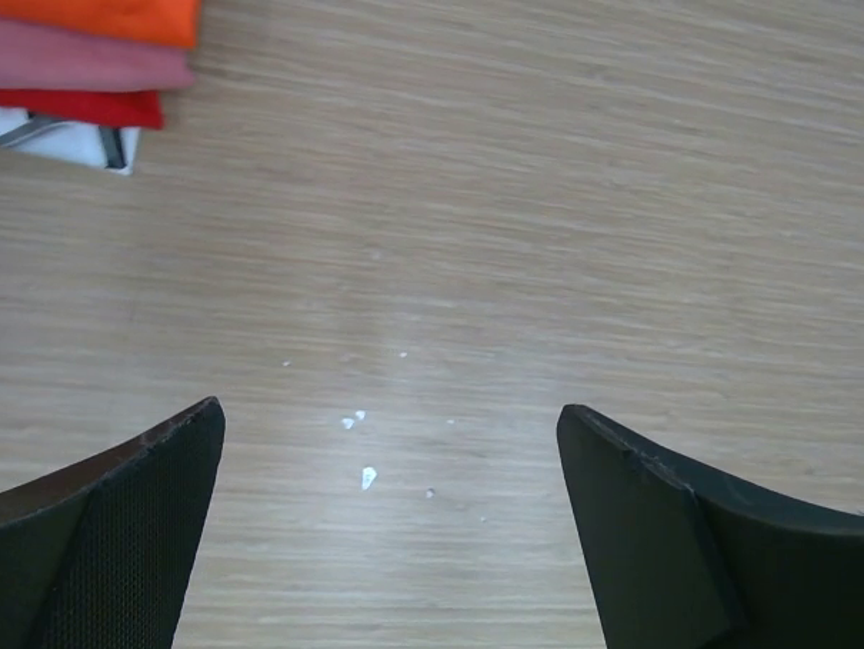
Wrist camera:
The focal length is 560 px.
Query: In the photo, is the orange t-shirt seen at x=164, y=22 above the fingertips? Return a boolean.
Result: True.
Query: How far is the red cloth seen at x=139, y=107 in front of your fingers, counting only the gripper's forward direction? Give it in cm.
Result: 24.8 centimetres.
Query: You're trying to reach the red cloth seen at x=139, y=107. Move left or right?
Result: Left.
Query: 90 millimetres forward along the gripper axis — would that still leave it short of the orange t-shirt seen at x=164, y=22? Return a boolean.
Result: True
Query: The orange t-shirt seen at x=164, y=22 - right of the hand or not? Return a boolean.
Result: False
